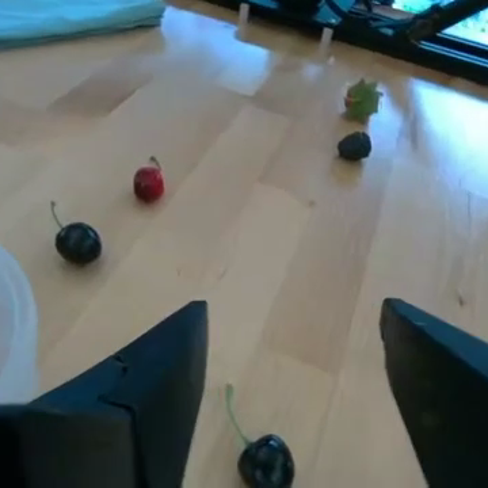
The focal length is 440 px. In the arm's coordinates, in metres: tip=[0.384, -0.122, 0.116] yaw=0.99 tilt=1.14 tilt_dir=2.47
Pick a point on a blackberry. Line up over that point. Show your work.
Blackberry: at (353, 144)
Where the gripper would land: (216, 480)
Offset right in the image ~ 0.097 m
Offset up in the image ~ 0.254 m
Image right, in the arm's axes = (cos(yaw), sin(yaw)) = (cos(0.99), sin(0.99)) = (0.549, 0.836)
Image up, in the arm's axes = (-sin(yaw), cos(yaw)) = (-0.836, 0.549)
Move = offset right * image right + offset up * image up = 0.097 * (0.549, 0.836) + 0.254 * (-0.836, 0.549) = (-0.159, 0.221) m
Target = tip + move = (0.384, -0.122) + (-0.159, 0.221) = (0.225, 0.099) m
Distance to move = sqrt((-0.159)**2 + 0.221**2) = 0.272 m
Lined up already (within 0.02 m)? 0.272 >= 0.02, so no
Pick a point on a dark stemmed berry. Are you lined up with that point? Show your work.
Dark stemmed berry: at (266, 460)
Where the gripper would land: (216, 480)
Offset right in the image ~ 0.019 m
Offset up in the image ~ 0.004 m
Image right, in the arm's axes = (cos(yaw), sin(yaw)) = (cos(0.99), sin(0.99)) = (0.549, 0.836)
Image up, in the arm's axes = (-sin(yaw), cos(yaw)) = (-0.836, 0.549)
Move = offset right * image right + offset up * image up = 0.019 * (0.549, 0.836) + 0.004 * (-0.836, 0.549) = (0.007, 0.018) m
Target = tip + move = (0.384, -0.122) + (0.007, 0.018) = (0.391, -0.104) m
Distance to move = sqrt(0.007**2 + 0.018**2) = 0.019 m
Lined up (within 0.02 m)? 0.019 < 0.02, so yes
